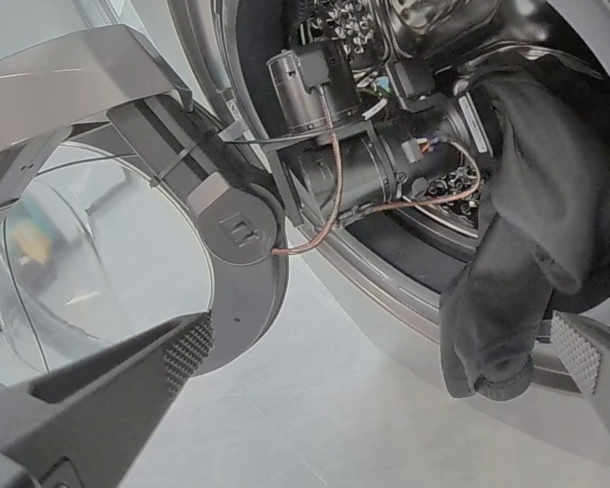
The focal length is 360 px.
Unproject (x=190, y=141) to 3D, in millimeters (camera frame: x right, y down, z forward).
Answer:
(-74, -61, 222)

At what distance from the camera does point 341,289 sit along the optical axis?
505 millimetres

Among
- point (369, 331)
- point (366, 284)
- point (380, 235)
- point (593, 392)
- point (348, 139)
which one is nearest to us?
point (593, 392)

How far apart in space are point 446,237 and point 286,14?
243 mm

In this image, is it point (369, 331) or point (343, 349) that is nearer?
point (369, 331)

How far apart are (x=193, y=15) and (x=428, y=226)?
28.4 cm

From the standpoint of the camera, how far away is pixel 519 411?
37.3cm

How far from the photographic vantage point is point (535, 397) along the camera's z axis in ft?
0.988

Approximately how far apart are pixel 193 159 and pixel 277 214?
0.064m

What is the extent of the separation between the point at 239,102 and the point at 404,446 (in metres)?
0.532

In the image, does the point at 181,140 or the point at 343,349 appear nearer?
the point at 181,140

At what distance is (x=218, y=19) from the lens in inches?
8.61

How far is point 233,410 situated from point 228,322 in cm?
41.7

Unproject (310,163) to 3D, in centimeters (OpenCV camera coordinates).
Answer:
(0.3, -4.7, 21.4)

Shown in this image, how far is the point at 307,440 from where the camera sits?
636 millimetres

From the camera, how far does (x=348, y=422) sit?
0.619 metres

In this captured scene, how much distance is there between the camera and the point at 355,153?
0.207 meters

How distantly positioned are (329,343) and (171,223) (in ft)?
1.620

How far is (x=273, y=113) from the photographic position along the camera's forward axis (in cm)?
29.3

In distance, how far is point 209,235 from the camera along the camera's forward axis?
0.769ft

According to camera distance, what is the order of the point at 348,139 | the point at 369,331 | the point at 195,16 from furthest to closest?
the point at 369,331
the point at 195,16
the point at 348,139

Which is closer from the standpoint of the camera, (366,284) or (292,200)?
(292,200)

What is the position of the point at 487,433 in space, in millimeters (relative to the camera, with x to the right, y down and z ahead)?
(240, 285, 471)
